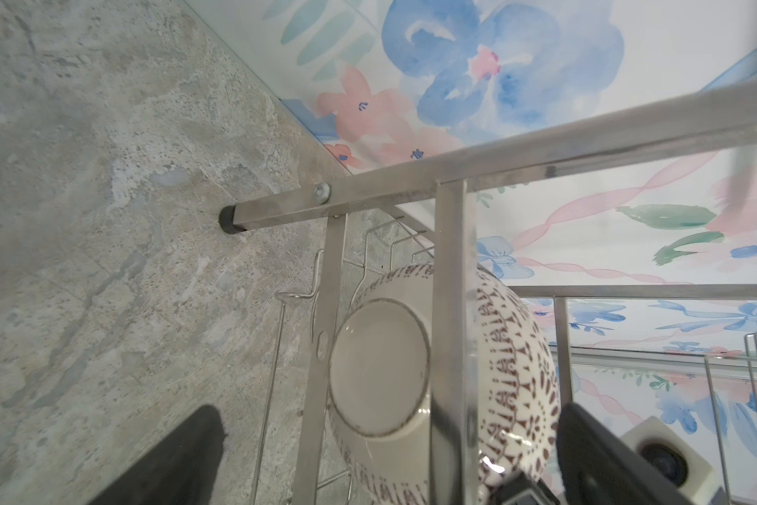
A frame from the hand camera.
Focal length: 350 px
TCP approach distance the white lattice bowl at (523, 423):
1 in
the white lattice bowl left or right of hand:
Right
